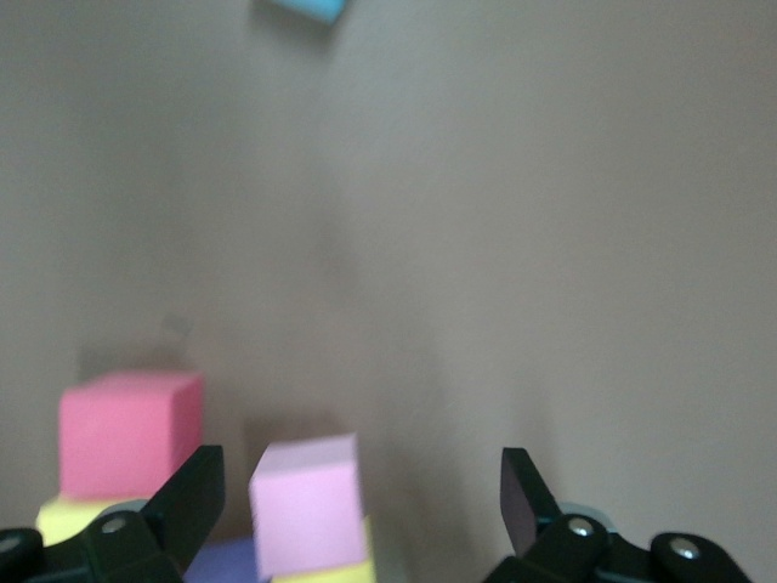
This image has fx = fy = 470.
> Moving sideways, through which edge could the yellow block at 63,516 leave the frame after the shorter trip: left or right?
Left.
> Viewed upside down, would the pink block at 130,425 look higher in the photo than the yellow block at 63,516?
No.
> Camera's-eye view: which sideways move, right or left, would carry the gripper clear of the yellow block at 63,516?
Right.
